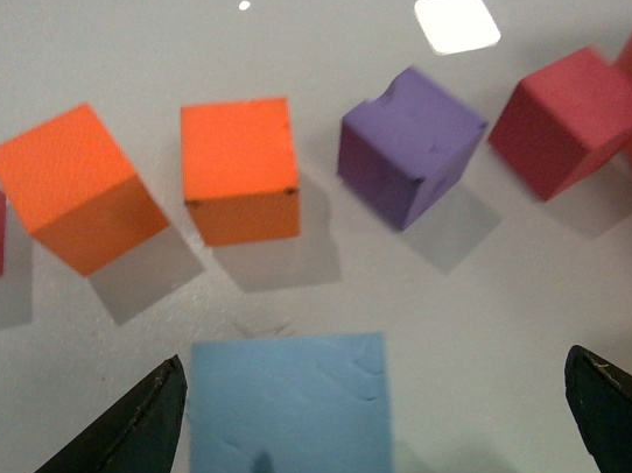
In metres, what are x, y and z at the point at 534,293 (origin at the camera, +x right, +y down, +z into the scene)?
(0.132, 0.034, 0.277)

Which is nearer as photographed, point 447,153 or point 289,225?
point 447,153

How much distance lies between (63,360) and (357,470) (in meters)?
0.199

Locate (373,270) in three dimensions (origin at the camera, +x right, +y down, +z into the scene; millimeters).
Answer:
(35, 21, 281)

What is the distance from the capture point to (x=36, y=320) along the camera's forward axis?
0.265 metres

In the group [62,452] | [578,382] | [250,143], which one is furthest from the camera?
[250,143]

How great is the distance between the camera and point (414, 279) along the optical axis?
279 mm

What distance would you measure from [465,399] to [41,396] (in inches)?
9.02

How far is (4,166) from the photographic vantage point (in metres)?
0.230

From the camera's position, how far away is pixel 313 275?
0.918 ft

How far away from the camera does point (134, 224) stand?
0.265 meters

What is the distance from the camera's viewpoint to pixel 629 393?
0.265ft

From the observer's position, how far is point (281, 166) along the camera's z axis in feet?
0.775

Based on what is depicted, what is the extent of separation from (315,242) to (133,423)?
21.5 cm

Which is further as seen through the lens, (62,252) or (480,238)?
(480,238)

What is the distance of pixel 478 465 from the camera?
23.0 cm

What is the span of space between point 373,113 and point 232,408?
6.94 inches

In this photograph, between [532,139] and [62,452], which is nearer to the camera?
[62,452]

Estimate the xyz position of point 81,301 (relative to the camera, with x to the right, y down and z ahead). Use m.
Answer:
(-0.137, 0.038, 0.271)

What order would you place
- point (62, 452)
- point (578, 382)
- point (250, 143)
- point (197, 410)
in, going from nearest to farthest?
point (62, 452)
point (578, 382)
point (197, 410)
point (250, 143)

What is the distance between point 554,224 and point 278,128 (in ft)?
0.613

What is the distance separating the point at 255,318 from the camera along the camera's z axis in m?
0.268

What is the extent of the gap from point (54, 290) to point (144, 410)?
0.750 feet
